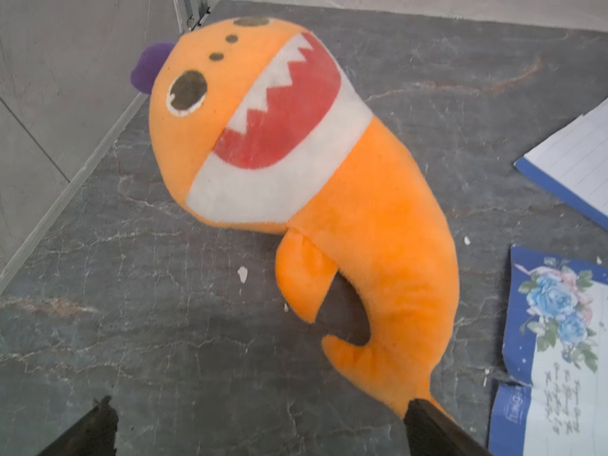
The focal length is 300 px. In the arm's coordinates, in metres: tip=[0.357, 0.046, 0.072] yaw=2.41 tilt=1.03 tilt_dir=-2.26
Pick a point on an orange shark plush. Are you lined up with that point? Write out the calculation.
Orange shark plush: pixel (278, 156)
Where the gripper would land if lowered straight down: (269, 432)
Gap right in the image ≈ 0.009 m
Gap up in the image ≈ 0.101 m
Image right, in the arm's axes = (cos(yaw), sin(yaw)) = (cos(2.41), sin(2.41)) = (-0.744, 0.668)
Image up, in the arm's axes = (-sin(yaw), cos(yaw)) = (-0.668, -0.744)
Move = gap right · image right + gap up · image up = 0.009 · (-0.744, 0.668) + 0.101 · (-0.668, -0.744) = (-0.074, -0.069) m
Target = tip + move = (0.357, 0.046) + (-0.074, -0.069) = (0.283, -0.023) m
Distance to move = √((-0.074)² + (-0.069)²) = 0.101 m
Lined up (within 0.02 m)? 0.101 ≥ 0.02, so no
